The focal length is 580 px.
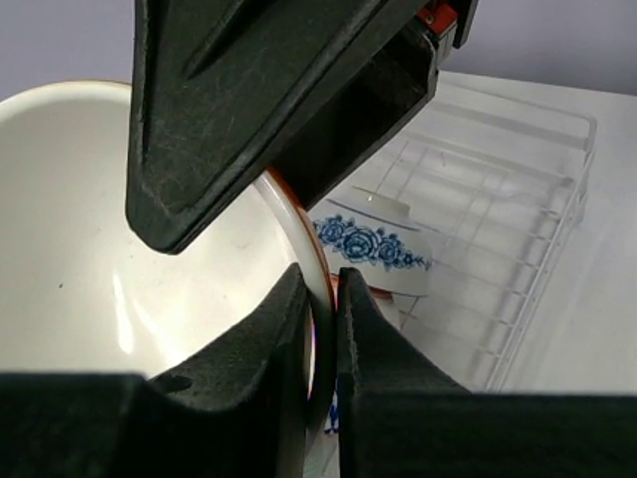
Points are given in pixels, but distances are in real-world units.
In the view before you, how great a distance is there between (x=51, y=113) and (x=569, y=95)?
0.548 metres

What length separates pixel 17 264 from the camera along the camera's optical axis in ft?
0.557

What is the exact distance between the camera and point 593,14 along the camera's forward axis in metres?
0.522

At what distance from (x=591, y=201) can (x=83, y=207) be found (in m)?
0.457

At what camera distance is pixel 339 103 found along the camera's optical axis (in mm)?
184

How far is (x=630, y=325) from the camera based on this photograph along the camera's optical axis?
1.436ft

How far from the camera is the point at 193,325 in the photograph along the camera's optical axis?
0.576 feet

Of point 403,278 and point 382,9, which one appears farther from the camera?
point 403,278

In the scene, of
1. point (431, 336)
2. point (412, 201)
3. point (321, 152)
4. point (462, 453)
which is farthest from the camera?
point (412, 201)

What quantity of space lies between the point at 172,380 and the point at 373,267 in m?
0.313

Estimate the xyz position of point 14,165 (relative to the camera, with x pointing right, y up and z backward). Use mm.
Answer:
(-78, 19, -153)

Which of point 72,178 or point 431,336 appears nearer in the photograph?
point 72,178

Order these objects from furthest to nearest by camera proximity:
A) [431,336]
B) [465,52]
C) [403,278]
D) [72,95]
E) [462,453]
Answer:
[465,52], [431,336], [403,278], [72,95], [462,453]

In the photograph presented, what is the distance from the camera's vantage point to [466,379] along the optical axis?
455 mm

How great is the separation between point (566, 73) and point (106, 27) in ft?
1.644

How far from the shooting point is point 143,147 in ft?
0.390

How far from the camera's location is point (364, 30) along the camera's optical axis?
10.3 cm

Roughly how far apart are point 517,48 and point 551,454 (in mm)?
637

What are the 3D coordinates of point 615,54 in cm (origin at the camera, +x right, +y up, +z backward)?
(29.3, 18.2, -54.6)

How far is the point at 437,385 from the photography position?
77 mm

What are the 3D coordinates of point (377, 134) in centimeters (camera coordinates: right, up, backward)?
(1.9, 3.3, -18.3)

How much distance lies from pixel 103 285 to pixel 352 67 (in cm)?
10.9
